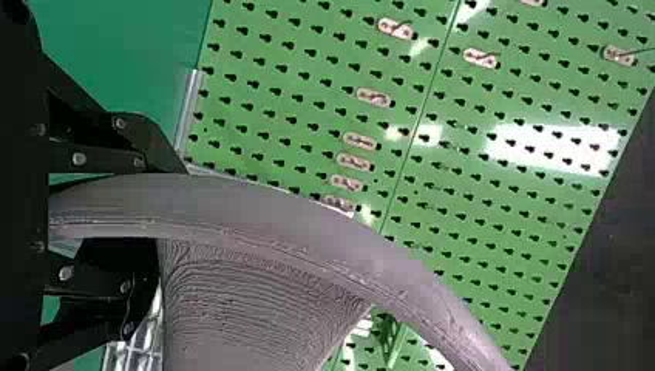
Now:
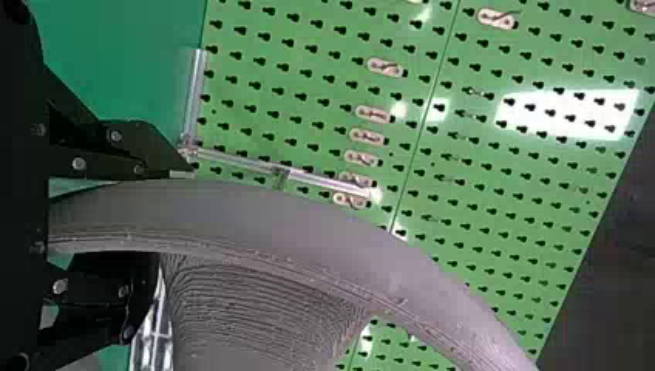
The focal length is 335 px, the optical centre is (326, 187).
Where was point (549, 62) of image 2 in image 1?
[529, 101]
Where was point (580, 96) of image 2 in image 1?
[557, 135]
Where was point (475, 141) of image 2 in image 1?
[457, 172]
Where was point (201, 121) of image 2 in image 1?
[193, 138]
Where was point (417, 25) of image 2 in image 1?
[406, 59]
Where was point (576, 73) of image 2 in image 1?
[555, 113]
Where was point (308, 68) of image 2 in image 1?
[299, 94]
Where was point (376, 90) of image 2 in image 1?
[363, 118]
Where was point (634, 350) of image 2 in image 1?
out of view
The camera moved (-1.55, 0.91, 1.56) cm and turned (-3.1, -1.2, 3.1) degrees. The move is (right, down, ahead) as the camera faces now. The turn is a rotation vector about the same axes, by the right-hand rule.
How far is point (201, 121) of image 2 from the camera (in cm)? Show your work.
In image 1: (193, 138)
Lens distortion: small
Without the rotation = (193, 138) rotated by (3.1, 1.2, -3.1) degrees = (197, 127)
Parallax in y = 127 − 121 = 6 px, too small to triangulate
Depth by eye ≈ 69.4 cm
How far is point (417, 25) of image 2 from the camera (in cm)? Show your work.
In image 1: (406, 59)
Lens distortion: small
Without the rotation = (406, 59) rotated by (3.1, 1.2, -3.1) degrees = (408, 33)
Parallax in x = 408 − 417 = -9 px, too small to triangulate
Depth by eye ≈ 66.6 cm
